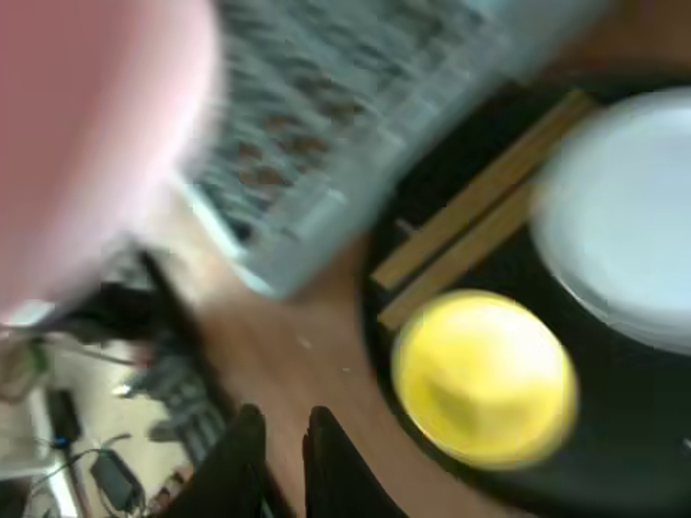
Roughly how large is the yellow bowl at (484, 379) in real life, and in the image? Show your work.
True span ≈ 14.2 cm
Opposite edges: (421, 310), (551, 451)
Span in pixels = √((551 - 421)² + (451 - 310)²) = 192 px
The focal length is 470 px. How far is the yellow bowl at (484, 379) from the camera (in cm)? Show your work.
Depth = focal length × true span / span in pixels = 470 × 14.2 / 192 = 34.8 cm
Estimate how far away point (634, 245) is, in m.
0.359
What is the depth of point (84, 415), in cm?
165.7
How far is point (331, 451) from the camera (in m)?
0.072
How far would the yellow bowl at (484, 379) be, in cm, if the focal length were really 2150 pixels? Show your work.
Depth = focal length × true span / span in pixels = 2150 × 14.2 / 192 = 159.0 cm
